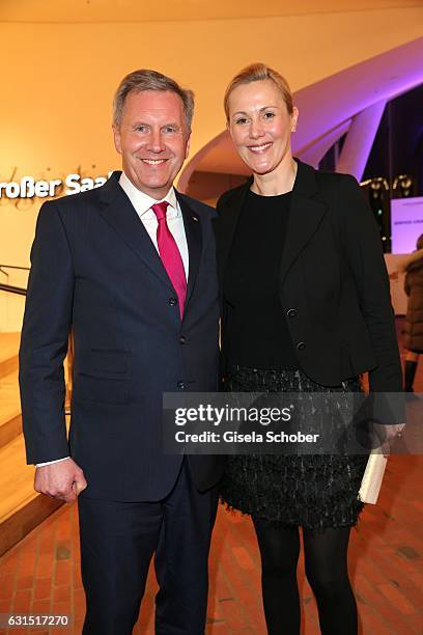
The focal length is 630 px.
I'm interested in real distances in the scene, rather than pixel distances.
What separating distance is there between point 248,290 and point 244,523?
2445 mm

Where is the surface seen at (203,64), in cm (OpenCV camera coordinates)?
(-11, -359, 891)

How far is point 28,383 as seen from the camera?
68.8 inches

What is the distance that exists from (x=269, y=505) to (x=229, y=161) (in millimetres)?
14736

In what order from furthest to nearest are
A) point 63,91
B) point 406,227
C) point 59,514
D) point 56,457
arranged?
point 406,227 > point 63,91 > point 59,514 > point 56,457

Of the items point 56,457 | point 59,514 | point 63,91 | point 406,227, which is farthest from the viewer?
point 406,227

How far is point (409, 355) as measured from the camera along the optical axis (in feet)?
22.4

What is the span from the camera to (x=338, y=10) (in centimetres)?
880

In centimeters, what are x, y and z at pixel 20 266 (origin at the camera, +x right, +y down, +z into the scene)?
(-281, -75, 920)

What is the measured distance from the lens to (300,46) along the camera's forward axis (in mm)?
8945

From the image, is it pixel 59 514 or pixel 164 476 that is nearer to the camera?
pixel 164 476

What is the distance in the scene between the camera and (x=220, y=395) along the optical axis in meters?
1.96

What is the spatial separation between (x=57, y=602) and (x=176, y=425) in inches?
68.1

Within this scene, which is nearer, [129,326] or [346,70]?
[129,326]

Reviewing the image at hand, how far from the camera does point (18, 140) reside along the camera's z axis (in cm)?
909

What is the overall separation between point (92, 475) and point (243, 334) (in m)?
0.62

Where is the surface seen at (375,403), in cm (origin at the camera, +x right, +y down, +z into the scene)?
(51, 27, 194)

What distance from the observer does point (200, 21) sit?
29.1ft

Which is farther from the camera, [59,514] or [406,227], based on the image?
[406,227]

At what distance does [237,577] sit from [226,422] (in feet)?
5.42

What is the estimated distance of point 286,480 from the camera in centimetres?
193

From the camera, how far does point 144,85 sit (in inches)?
73.7

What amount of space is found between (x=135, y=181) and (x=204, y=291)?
1.30 ft
